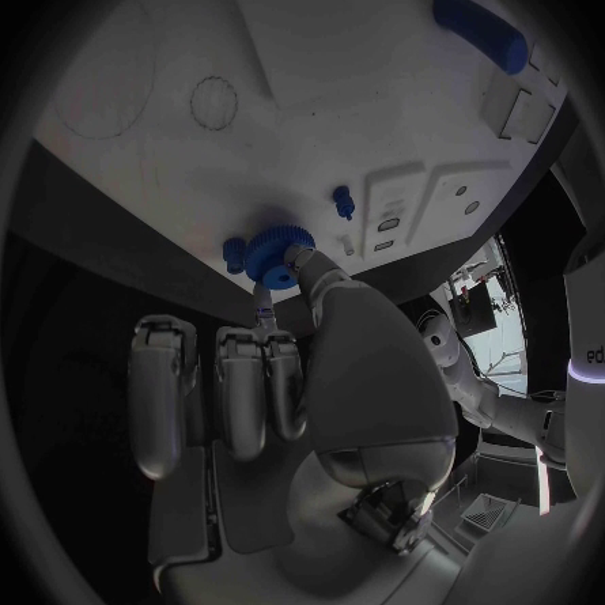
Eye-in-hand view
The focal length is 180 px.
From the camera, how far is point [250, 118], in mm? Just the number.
74

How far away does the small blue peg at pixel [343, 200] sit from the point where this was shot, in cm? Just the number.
12.8

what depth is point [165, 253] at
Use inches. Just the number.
5.6

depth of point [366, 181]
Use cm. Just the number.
12.6

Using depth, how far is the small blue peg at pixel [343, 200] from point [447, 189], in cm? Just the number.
11.2

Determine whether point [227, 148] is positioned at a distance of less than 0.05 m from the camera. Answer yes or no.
No.

